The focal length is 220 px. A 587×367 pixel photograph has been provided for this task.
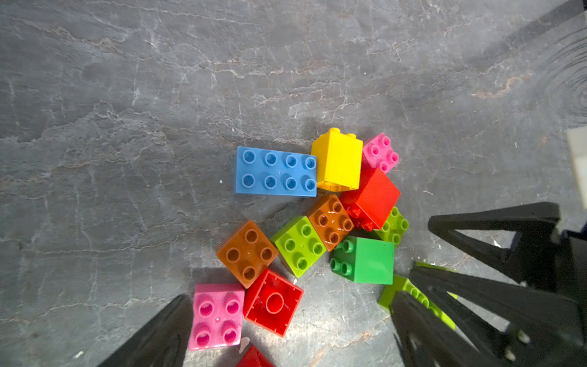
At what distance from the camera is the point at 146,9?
15.9 centimetres

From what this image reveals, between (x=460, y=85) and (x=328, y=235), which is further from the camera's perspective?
(x=460, y=85)

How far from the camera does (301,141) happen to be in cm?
19.6

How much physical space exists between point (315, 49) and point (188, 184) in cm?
16.5

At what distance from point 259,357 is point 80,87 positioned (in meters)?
0.21

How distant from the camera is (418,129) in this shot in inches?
10.06

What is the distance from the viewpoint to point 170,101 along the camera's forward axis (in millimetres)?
158

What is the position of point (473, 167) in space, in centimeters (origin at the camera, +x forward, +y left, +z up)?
(28.7, -23.4, 2.0)

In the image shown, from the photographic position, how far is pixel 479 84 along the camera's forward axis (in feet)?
1.02

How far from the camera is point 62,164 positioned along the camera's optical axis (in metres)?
0.13

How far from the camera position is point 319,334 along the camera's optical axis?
0.18 m

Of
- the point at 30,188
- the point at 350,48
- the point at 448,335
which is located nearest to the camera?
the point at 448,335

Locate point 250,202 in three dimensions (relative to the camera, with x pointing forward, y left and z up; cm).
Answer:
(17.3, 3.5, -1.4)

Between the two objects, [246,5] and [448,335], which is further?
[246,5]

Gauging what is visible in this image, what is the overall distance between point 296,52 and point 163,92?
0.393ft

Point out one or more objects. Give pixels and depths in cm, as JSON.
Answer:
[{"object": "upturned red brick", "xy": [273, 302], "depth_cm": 15.2}, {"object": "blue long brick", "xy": [276, 171], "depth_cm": 16.3}, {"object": "pink brick", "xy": [216, 316], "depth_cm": 13.8}]

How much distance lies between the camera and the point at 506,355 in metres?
0.14

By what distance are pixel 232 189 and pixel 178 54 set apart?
0.341 ft
